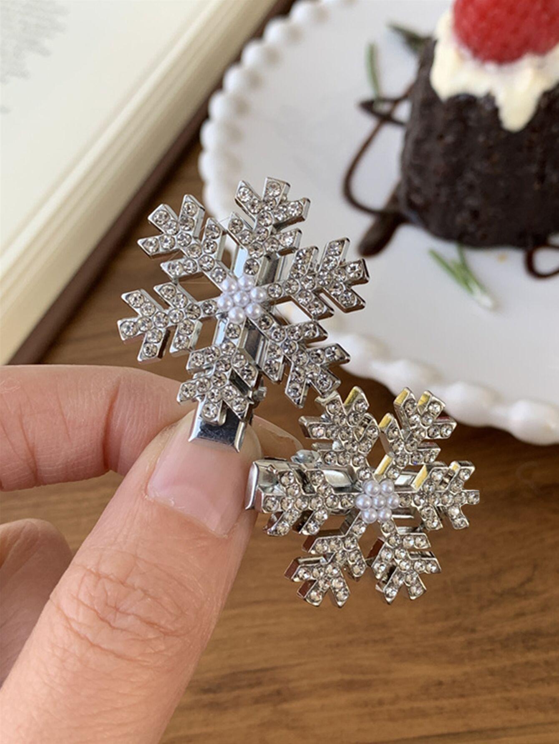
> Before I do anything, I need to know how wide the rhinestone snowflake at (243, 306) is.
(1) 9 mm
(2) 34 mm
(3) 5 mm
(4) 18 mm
2
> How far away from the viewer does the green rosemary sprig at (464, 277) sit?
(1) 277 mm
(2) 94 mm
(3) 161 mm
1
